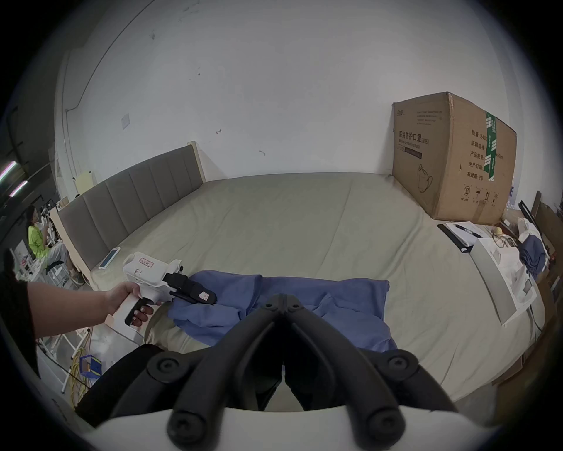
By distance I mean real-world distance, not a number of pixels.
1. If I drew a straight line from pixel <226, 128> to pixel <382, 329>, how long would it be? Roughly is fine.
1.39 m
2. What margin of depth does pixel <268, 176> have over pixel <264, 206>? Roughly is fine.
0.43 m
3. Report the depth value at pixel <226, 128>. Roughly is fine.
1.08 m
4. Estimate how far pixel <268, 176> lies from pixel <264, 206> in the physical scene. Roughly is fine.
0.51 m
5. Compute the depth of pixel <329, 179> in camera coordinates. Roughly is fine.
0.93 m
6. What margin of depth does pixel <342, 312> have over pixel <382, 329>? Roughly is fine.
0.06 m
